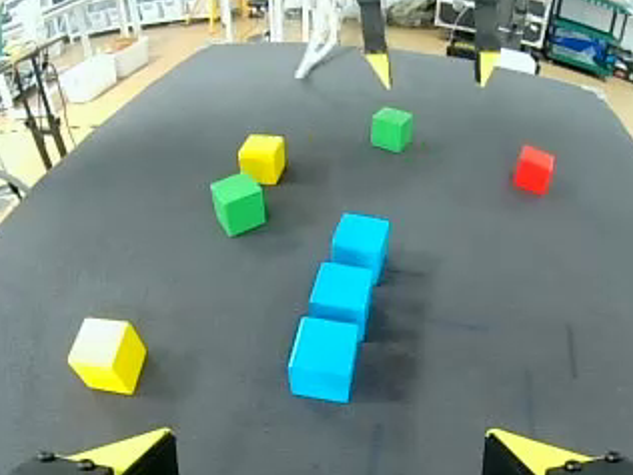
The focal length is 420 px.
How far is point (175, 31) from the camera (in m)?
3.453
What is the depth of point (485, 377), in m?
0.225
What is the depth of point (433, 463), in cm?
19.2
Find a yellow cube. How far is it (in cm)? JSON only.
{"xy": [107, 353], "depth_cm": 19.1}
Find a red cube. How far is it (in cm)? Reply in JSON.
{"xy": [535, 167], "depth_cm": 33.0}
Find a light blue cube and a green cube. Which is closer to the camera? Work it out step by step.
Light blue cube: at (325, 347), depth ≈ 20.1 cm
Green cube: at (237, 193), depth ≈ 28.2 cm
Depths: 20.1 < 28.2
Closer: light blue cube
